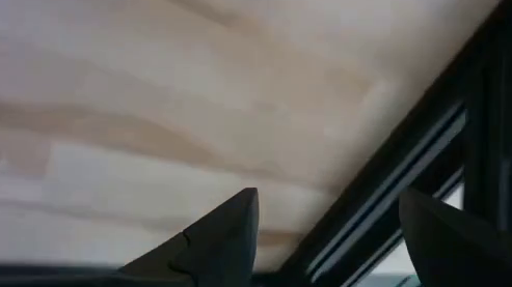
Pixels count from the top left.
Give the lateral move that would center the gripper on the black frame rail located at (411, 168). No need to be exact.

6 cm right, roughly.

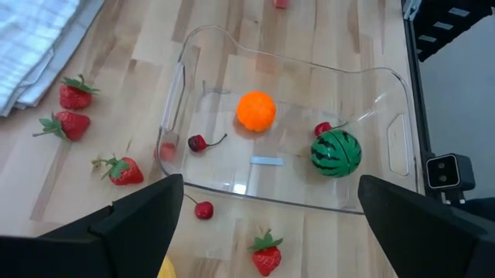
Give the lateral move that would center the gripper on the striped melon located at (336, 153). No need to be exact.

9 cm right, roughly.

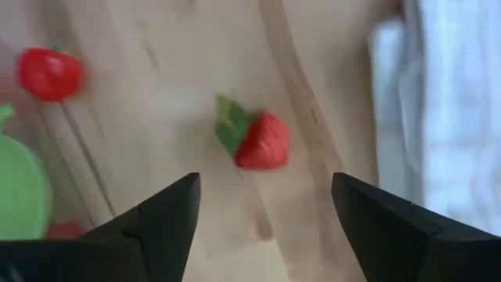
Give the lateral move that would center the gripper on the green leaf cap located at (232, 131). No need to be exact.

2 cm left, roughly.

